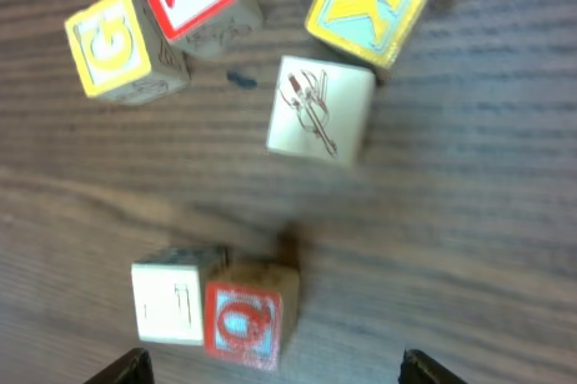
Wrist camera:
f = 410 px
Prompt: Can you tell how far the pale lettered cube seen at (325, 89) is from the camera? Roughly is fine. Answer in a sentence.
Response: The depth of the pale lettered cube seen at (325, 89) is 0.13 metres.

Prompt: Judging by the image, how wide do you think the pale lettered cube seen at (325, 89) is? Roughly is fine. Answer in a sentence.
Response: The span of the pale lettered cube seen at (325, 89) from edge to edge is 0.03 metres.

